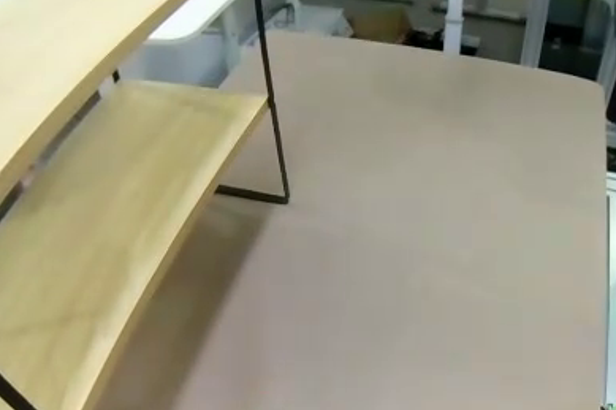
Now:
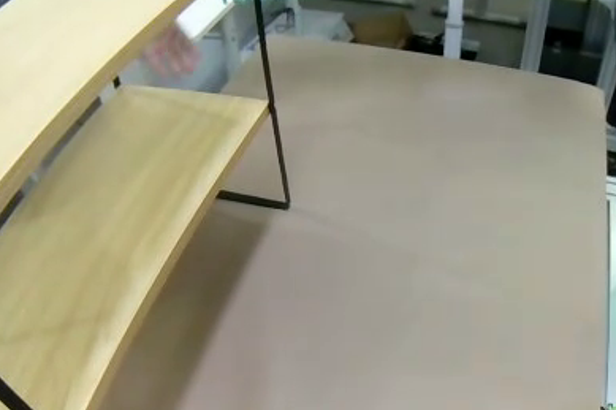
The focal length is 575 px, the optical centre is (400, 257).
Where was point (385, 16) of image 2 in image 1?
[385, 12]
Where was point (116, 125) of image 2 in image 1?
[115, 119]
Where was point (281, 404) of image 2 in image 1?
[279, 400]
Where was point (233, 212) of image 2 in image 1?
[232, 207]
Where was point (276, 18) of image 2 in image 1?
[275, 14]
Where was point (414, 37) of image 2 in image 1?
[413, 32]
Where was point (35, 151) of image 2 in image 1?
[33, 144]
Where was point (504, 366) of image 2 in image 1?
[503, 361]
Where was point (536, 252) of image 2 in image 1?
[535, 247]
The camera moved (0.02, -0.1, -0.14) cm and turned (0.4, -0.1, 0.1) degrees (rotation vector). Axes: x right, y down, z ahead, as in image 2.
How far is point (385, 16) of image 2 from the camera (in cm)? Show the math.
In image 1: (385, 12)
Lens distortion: too large to triangulate
Depth ≈ 278.3 cm
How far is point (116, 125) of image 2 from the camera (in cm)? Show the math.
In image 1: (115, 119)
Lens distortion: too large to triangulate
Depth ≈ 56.1 cm
